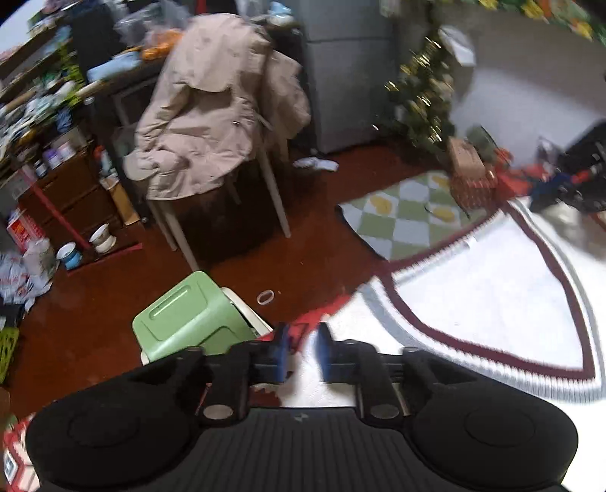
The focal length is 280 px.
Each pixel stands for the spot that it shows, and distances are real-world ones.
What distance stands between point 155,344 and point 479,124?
1.363 m

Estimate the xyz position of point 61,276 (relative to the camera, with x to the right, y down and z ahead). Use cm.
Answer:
(-125.1, 7.1, 105.9)

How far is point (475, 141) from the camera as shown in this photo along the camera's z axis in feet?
2.957

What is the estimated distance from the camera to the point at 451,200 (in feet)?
3.196

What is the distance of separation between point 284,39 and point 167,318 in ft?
3.839

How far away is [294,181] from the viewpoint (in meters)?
1.218

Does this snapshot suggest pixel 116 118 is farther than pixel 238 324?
Yes

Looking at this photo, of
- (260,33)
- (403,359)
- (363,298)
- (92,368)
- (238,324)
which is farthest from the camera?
(92,368)

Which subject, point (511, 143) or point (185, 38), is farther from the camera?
point (511, 143)

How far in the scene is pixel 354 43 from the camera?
0.964 meters

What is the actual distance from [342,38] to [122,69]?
0.917 meters

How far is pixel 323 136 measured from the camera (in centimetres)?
124.7

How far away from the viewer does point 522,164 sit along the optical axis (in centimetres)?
83.6

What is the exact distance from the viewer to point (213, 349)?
0.413m

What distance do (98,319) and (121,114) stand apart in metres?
0.952

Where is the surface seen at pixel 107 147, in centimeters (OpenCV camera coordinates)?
(-85.7, -50.7, 94.2)

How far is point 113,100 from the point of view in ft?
3.011

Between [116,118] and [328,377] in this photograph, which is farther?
[116,118]

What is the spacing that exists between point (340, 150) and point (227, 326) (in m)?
1.194

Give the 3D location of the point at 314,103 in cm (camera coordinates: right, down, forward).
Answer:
(5.6, -72.2, 112.6)

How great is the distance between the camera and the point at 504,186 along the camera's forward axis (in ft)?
2.450

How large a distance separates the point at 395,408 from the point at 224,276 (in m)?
0.883

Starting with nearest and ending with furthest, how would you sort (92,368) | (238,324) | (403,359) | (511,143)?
(403,359) < (238,324) < (92,368) < (511,143)
